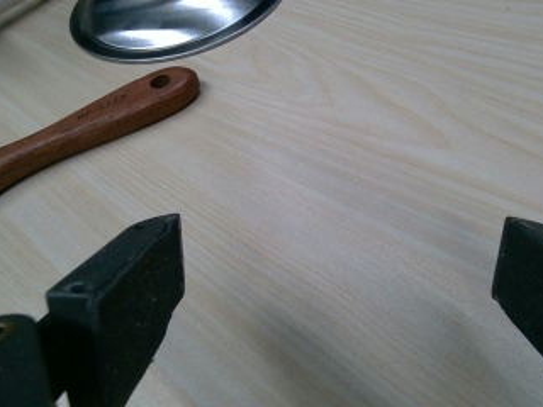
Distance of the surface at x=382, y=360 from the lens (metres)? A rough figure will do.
0.11 m
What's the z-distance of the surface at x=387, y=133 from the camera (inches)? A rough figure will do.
6 in
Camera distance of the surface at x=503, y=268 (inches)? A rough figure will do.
3 in
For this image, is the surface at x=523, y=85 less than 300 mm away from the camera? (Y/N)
Y
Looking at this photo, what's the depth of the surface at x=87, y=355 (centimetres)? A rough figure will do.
6 cm
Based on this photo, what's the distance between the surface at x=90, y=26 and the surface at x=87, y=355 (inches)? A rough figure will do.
10 in
